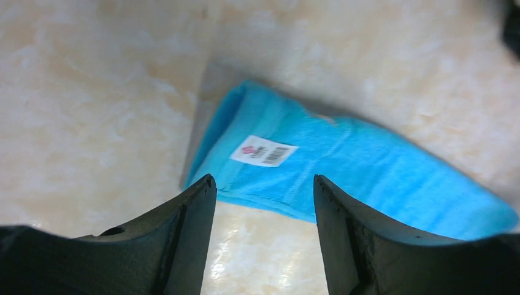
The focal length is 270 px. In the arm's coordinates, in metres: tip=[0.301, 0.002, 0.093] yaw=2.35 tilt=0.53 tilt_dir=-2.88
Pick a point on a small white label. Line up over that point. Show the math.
Small white label: pixel (259, 152)
Going straight down, the gripper lands at: (244, 147)
Error right in the picture ~ 0.012 m
Error up in the picture ~ -0.008 m
Picture right, in the arm's axes = (cos(yaw), sin(yaw)) = (cos(2.35), sin(2.35)) = (-0.703, 0.711)
Picture up, in the arm's axes = (-sin(yaw), cos(yaw)) = (-0.711, -0.703)
Move = error right * picture right + error up * picture up = 0.012 * (-0.703, 0.711) + (-0.008) * (-0.711, -0.703) = (-0.003, 0.014) m
Target = tip + move = (0.301, 0.002) + (-0.003, 0.014) = (0.298, 0.016) m
Distance to move = sqrt((-0.003)**2 + 0.014**2) = 0.014 m
Already lined up (within 0.02 m)? 0.014 < 0.02, so yes
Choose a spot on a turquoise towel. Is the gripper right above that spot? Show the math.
Turquoise towel: pixel (381, 169)
Going straight down, the gripper lands at: (244, 147)
Error right in the picture ~ 0.151 m
Error up in the picture ~ -0.054 m
Picture right, in the arm's axes = (cos(yaw), sin(yaw)) = (cos(2.35), sin(2.35)) = (-0.703, 0.711)
Picture up, in the arm's axes = (-sin(yaw), cos(yaw)) = (-0.711, -0.703)
Move = error right * picture right + error up * picture up = 0.151 * (-0.703, 0.711) + (-0.054) * (-0.711, -0.703) = (-0.068, 0.145) m
Target = tip + move = (0.301, 0.002) + (-0.068, 0.145) = (0.233, 0.147) m
Distance to move = sqrt((-0.068)**2 + 0.145**2) = 0.160 m
Lined up (within 0.02 m)? 0.160 >= 0.02, so no
